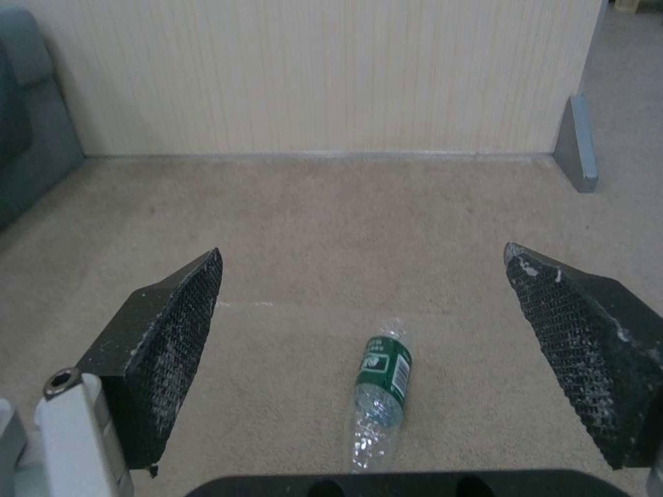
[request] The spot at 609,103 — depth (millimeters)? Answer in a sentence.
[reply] The camera is separated from the spot at 609,103 by 866 millimeters.
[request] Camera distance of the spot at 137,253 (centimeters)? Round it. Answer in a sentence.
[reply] The estimated depth of the spot at 137,253 from the camera is 57 centimeters.
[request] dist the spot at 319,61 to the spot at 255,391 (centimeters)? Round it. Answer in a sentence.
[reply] The spot at 319,61 and the spot at 255,391 are 52 centimeters apart.
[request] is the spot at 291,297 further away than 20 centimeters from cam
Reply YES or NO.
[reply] YES.
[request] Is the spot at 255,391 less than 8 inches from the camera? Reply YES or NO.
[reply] NO.
